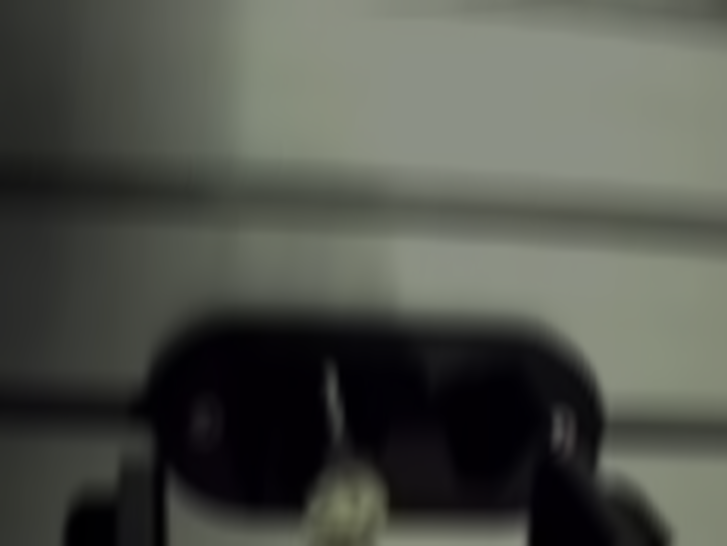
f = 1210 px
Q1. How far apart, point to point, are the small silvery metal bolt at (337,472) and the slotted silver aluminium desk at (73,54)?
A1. 0.106 metres

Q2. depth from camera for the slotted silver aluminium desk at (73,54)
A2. 0.254 metres

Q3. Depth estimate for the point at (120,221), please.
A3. 0.261 metres

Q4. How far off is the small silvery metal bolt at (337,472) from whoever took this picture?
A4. 0.229 metres

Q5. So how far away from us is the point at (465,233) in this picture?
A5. 0.274 metres

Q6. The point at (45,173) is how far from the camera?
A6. 0.264 metres

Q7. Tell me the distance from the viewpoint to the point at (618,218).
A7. 0.287 metres

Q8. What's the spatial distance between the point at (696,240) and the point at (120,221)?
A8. 0.137 metres

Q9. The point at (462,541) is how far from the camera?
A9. 0.286 metres

